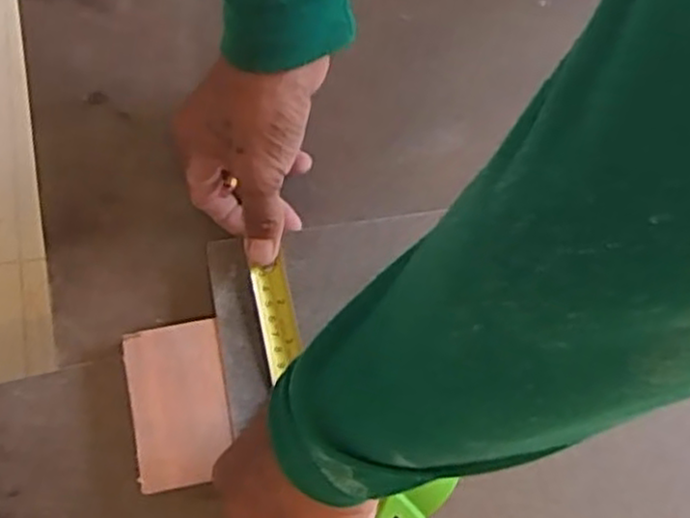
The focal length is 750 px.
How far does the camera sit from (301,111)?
0.422 m

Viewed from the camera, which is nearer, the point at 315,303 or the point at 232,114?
the point at 232,114

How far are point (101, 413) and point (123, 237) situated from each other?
4.62 inches

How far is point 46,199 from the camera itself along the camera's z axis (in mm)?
488

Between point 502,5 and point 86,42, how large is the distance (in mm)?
295

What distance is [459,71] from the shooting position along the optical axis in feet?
1.769

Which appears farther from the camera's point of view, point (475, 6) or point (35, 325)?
point (35, 325)

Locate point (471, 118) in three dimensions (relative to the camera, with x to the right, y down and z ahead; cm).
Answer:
(8.7, -9.7, 53.1)

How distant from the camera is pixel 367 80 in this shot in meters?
0.534

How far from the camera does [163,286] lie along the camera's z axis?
49.1cm

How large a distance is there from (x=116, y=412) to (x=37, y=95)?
22.0cm

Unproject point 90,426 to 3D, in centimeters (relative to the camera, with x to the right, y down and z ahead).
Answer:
(-16.2, 10.6, 45.9)

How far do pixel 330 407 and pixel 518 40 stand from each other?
368mm

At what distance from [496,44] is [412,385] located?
379 millimetres

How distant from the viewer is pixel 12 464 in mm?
445

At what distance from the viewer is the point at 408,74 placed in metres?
0.537

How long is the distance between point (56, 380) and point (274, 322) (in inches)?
5.76

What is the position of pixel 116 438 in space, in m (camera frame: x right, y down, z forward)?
(-0.144, 0.113, 0.457)

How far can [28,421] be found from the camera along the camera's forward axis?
0.455 metres

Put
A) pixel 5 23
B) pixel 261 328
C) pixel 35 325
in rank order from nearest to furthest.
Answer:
pixel 261 328, pixel 35 325, pixel 5 23

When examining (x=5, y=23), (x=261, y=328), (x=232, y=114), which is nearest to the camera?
(x=232, y=114)

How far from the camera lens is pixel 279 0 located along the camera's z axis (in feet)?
1.207

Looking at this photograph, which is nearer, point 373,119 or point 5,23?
point 373,119
